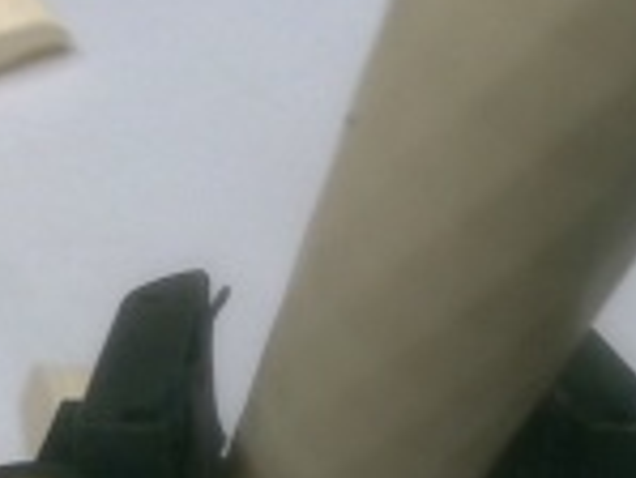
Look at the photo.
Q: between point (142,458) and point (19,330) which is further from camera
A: That would be point (19,330).
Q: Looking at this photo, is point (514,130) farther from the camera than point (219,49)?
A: No.
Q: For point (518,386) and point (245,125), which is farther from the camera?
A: Probably point (245,125).
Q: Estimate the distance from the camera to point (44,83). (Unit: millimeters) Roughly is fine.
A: About 356 mm.
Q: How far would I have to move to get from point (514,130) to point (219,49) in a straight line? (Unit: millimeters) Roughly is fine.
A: About 326 mm apart.
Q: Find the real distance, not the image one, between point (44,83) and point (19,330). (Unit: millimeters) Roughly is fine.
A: About 123 mm apart.
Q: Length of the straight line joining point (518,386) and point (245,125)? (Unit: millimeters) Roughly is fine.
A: Close to 275 mm.
